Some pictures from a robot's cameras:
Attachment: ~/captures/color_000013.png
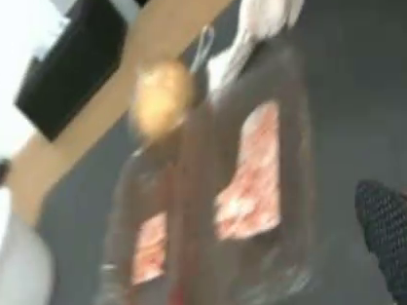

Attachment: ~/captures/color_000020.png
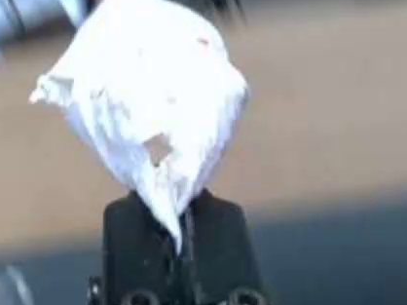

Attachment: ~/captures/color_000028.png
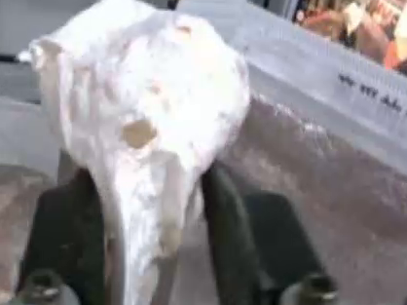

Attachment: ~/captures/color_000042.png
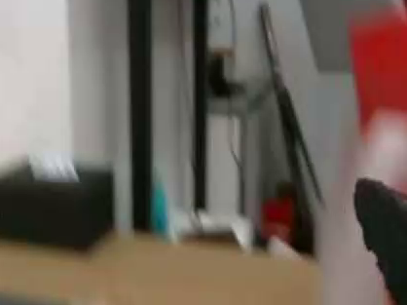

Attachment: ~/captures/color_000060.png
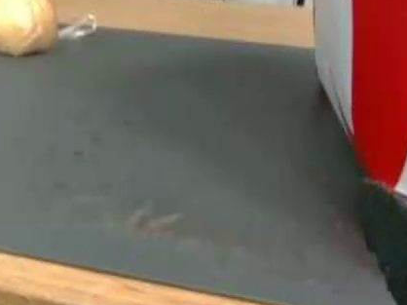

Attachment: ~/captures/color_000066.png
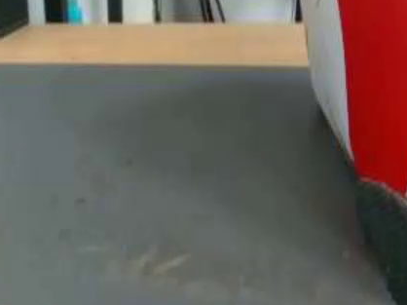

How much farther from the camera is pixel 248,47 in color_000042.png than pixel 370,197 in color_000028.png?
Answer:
249.1 cm
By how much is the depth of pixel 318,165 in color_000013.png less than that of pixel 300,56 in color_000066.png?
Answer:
25.0 cm
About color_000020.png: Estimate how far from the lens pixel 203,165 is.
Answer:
12.0 cm
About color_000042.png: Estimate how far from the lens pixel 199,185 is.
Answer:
153.0 cm
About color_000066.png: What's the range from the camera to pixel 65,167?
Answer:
35.3 cm
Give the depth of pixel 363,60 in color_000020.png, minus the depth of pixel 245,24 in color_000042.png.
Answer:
-227.3 cm
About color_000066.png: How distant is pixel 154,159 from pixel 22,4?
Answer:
56.9 cm
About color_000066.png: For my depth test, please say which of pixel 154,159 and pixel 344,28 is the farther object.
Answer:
pixel 154,159
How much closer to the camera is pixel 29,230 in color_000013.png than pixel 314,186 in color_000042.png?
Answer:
236.2 cm
